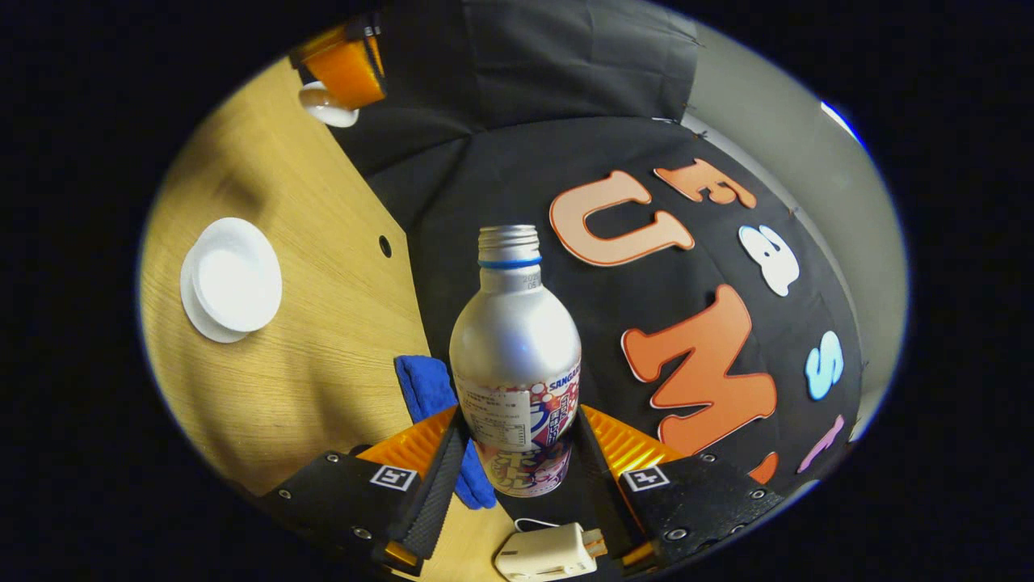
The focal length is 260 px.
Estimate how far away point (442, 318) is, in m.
0.48
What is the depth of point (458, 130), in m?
0.53
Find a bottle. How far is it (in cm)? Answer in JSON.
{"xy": [514, 346], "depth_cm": 9.2}
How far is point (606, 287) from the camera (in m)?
0.43
